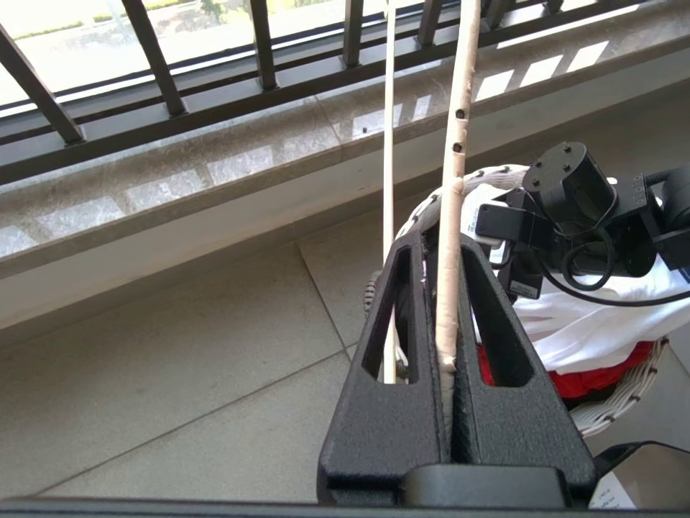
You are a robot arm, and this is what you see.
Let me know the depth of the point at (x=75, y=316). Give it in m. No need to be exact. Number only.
0.84
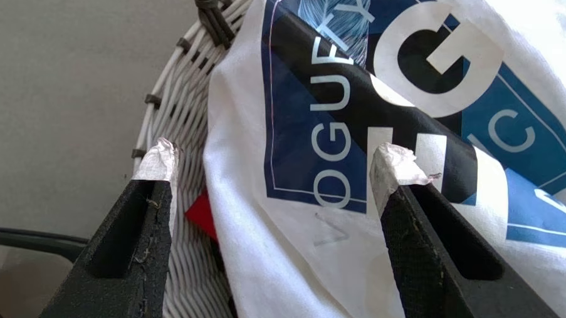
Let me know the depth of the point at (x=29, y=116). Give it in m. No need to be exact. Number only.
0.63
